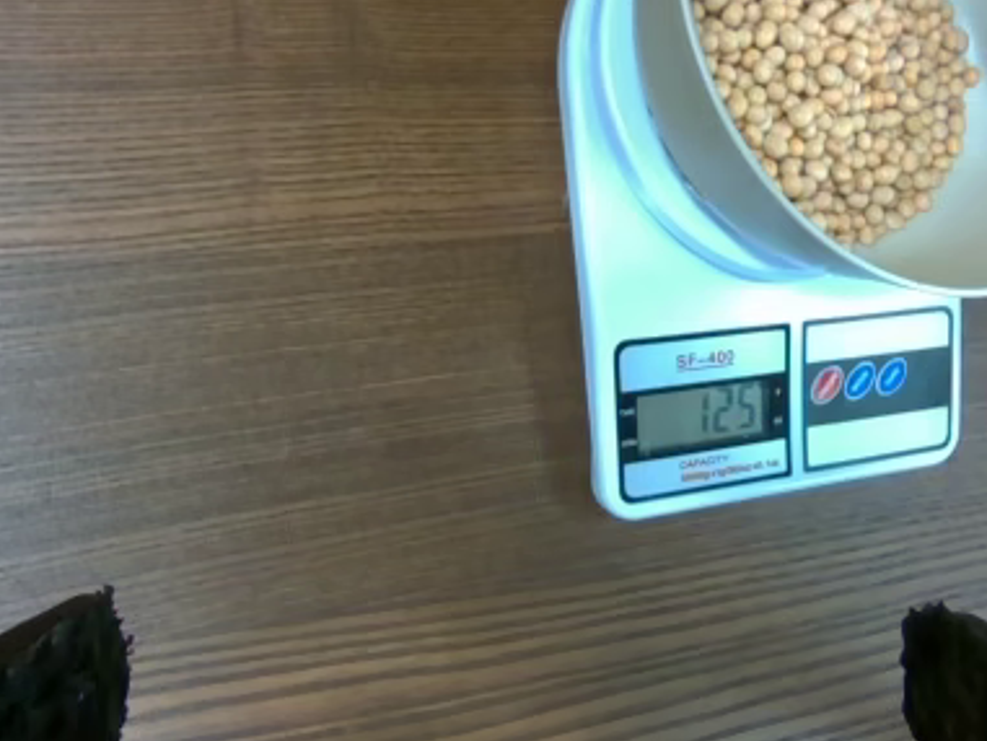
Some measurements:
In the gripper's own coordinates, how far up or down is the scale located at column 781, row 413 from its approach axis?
Down by 7.9 centimetres
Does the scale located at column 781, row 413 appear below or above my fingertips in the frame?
Above
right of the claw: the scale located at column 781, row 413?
Yes
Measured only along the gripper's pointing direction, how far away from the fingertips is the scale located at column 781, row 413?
~18.7 centimetres
